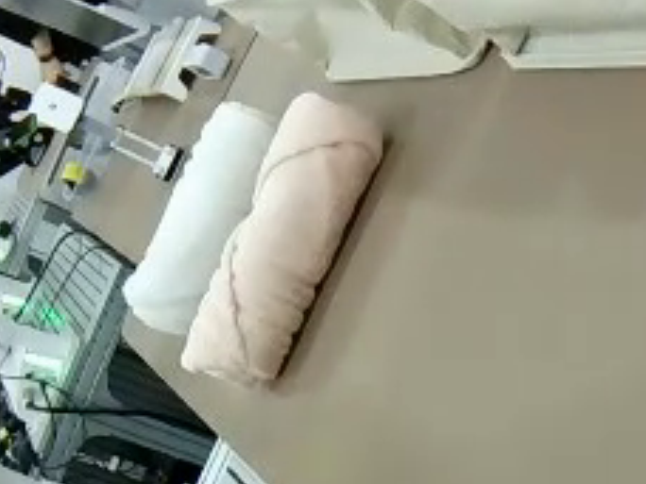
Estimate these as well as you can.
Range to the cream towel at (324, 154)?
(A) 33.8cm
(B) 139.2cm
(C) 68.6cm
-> C
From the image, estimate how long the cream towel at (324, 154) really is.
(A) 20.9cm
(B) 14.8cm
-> A
